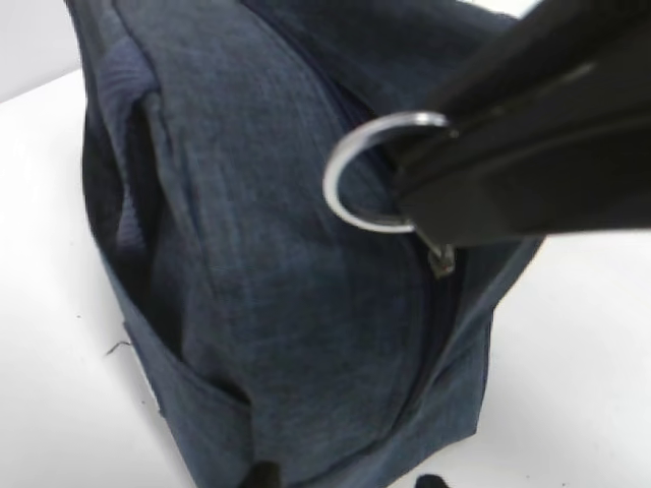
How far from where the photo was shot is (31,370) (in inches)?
11.53

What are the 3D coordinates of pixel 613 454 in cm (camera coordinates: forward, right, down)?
(25.6, 14.6, 11.5)

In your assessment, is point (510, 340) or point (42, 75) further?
point (42, 75)

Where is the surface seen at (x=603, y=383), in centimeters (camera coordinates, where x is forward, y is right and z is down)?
(27.6, 15.2, 8.5)

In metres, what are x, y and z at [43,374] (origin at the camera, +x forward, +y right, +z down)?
(0.291, -0.163, 0.085)

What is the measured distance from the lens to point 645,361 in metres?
0.282

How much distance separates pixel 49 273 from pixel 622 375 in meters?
0.355

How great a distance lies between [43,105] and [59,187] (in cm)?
10.3

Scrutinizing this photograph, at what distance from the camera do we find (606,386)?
0.901 feet

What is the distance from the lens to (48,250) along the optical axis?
348 mm

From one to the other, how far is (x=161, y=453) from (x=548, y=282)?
0.245 m

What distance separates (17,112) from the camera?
0.434 meters

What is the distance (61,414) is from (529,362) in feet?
0.854

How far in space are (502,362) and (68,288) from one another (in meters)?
0.273

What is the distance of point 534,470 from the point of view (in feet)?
0.829

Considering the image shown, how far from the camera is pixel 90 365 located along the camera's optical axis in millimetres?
293

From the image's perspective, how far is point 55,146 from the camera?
1.348 ft

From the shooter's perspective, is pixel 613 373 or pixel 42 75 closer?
pixel 613 373

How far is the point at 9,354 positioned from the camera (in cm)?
30.0

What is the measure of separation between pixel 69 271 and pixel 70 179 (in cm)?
8.9

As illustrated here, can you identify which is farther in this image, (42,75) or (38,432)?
(42,75)
